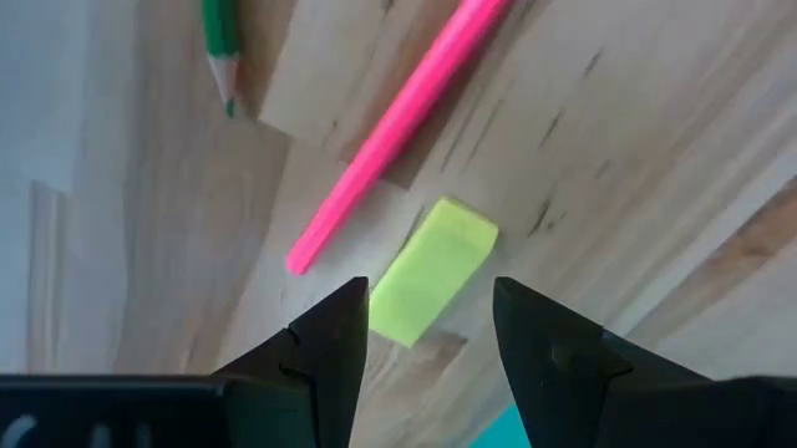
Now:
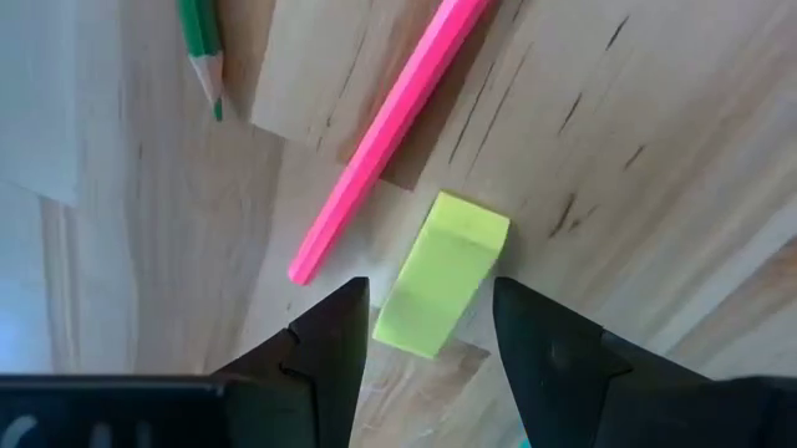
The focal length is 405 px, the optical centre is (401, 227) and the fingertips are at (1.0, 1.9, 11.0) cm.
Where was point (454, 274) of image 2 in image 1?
[442, 267]
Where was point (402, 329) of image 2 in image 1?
[390, 319]
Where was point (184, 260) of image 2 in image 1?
[180, 250]
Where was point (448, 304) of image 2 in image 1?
[435, 296]
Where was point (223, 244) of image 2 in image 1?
[222, 235]
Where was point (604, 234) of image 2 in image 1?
[574, 235]
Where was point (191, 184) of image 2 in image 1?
[194, 177]
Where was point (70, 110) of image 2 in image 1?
[75, 101]
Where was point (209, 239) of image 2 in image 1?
[208, 230]
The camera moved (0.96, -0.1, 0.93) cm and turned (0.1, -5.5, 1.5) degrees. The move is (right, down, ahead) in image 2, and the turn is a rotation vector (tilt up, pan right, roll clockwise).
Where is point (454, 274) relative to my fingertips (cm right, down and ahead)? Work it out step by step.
Match in image 1: (442, 267)
Lens distortion: small
Corrected for the turn = (442, 267) rotated by (-0.1, 5.5, -1.5) degrees = (483, 267)
Shift in x = 483 - 454 = 29 px
Pixels from centre = 483 - 401 = 82 px
Depth = (focal length × move right - pixels from centre × move ahead) / shift = (405 × 0.96 - 82 × 0.93) / 29 = (388.8 - 76.26) / 29 = 312.54 / 29 = 10.8 cm
Right of the camera = (x - centre x) × depth / focal length = (454 - 401) × 10.8 / 405 = 1.4 cm
Down from the camera = (y - centre y) × depth / focal length = (274 - 227) × 10.8 / 405 = 1.3 cm
Offset = (right, down, depth) - fingertips = (1.4, 1.3, 10.8) - (1.0, 1.9, 11.0) = (0.4, -0.6, -0.2) cm
Would the fingertips close on that exact spot? yes
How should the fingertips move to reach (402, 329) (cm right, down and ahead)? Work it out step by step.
Match in image 1: (390, 319)
Lens distortion: small
Corrected for the turn = (390, 319) rotated by (-0.1, 5.5, -1.5) degrees = (431, 320)
Shift in x = 431 - 402 = 29 px
Pixels from centre = 431 - 401 = 30 px
Depth = (focal length × move right - pixels from centre × move ahead) / shift = (405 × 0.96 - 30 × 0.93) / 29 = (388.8 - 27.9) / 29 = 360.9 / 29 = 12.4 cm
Right of the camera = (x - centre x) × depth / focal length = (402 - 401) × 12.4 / 405 = 0.0 cm
Down from the camera = (y - centre y) × depth / focal length = (329 - 227) × 12.4 / 405 = 3.1 cm
Offset = (right, down, depth) - fingertips = (0.0, 3.1, 12.4) - (1.0, 1.9, 11.0) = (-1.0, 1.2, 1.4) cm
Would the fingertips close on that exact spot? maybe
